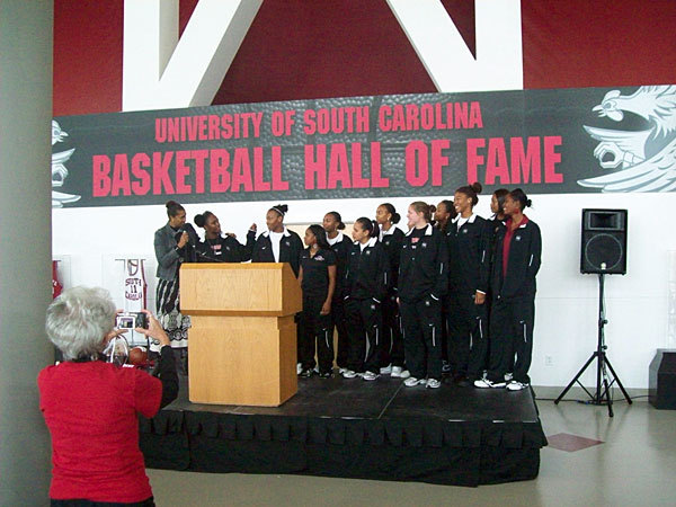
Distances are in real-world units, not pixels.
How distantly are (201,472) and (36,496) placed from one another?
2156mm

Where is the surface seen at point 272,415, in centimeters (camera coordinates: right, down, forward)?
(-40, 97, 382)

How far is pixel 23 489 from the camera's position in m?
1.85

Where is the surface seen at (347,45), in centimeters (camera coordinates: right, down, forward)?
(12, -252, 771)

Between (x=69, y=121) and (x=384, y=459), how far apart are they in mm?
5493

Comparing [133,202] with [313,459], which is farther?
[133,202]

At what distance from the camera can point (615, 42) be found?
6.57m

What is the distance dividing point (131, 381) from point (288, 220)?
15.8ft

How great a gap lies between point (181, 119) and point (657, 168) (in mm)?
4799

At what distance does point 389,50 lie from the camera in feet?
25.0

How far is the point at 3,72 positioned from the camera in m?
1.79

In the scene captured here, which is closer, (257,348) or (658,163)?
(257,348)

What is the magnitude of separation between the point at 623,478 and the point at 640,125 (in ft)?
11.7

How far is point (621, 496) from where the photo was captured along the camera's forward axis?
3430 mm

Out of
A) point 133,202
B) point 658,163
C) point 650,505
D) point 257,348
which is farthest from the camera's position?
point 133,202

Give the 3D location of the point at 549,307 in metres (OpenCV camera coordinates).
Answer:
(2.02, 0.51, 6.09)

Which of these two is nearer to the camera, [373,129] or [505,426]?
[505,426]

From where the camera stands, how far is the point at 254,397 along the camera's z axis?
4008 millimetres

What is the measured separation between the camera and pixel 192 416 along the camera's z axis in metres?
3.92

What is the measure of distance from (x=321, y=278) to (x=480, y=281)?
136 centimetres

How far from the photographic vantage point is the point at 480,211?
20.6 feet

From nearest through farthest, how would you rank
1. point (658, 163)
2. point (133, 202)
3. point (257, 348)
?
point (257, 348)
point (658, 163)
point (133, 202)

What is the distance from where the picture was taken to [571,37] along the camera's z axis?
21.6 feet
